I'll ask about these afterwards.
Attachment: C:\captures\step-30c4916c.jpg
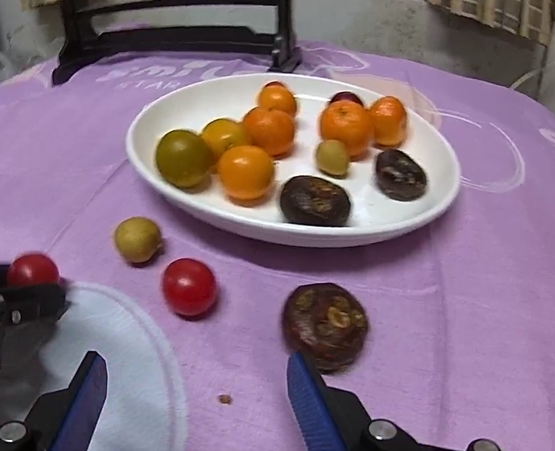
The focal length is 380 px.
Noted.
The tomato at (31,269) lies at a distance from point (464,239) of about 26.7 centimetres.
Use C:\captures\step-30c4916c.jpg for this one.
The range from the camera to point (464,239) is 23.7 centimetres.
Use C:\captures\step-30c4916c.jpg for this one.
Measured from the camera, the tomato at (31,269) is 16.1 centimetres away.
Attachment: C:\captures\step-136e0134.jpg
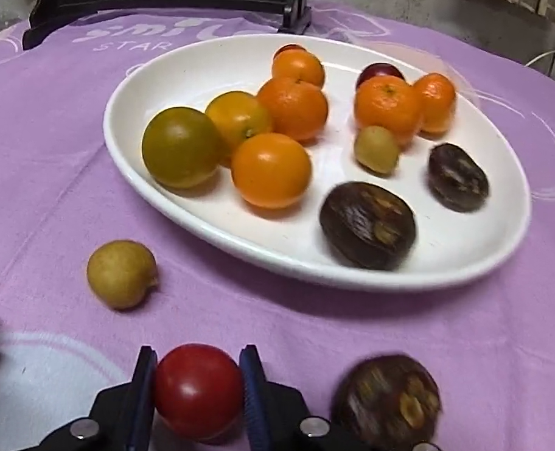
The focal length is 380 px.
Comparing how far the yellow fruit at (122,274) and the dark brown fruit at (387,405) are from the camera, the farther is the yellow fruit.
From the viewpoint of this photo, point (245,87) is 27.0 centimetres away.
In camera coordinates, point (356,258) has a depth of 14.6 centimetres.
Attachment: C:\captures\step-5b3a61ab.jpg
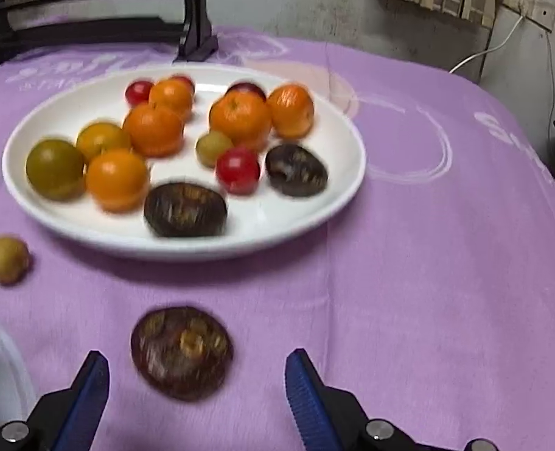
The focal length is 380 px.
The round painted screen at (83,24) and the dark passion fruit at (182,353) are 48.8 centimetres apart.
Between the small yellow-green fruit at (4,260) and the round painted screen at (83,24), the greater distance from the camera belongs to the round painted screen.
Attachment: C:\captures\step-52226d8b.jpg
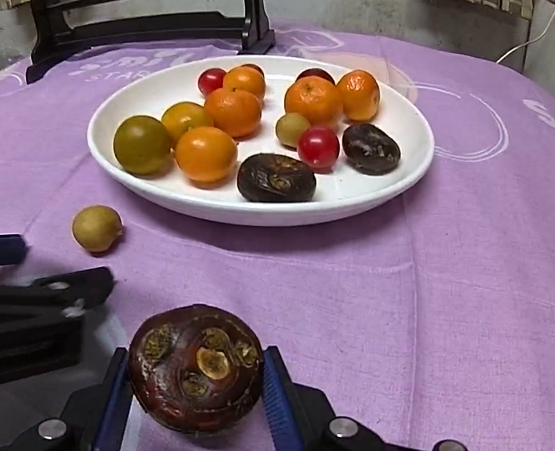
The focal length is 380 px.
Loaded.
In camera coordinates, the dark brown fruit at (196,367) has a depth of 9.8 centimetres.
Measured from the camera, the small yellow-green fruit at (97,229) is 18.4 centimetres away.
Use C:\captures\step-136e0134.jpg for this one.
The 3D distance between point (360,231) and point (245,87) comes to 17.3 centimetres.
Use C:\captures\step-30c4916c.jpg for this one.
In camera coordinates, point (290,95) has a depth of 31.9 centimetres.
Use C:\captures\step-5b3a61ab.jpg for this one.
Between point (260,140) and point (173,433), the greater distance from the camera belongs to point (260,140).
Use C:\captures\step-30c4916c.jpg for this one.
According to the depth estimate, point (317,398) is 9.3 centimetres from the camera.
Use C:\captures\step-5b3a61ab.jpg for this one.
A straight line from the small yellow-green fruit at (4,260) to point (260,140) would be 18.8 centimetres long.
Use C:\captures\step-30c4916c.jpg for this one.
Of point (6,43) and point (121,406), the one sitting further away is point (6,43).
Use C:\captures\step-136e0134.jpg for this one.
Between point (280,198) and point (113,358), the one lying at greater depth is point (280,198).
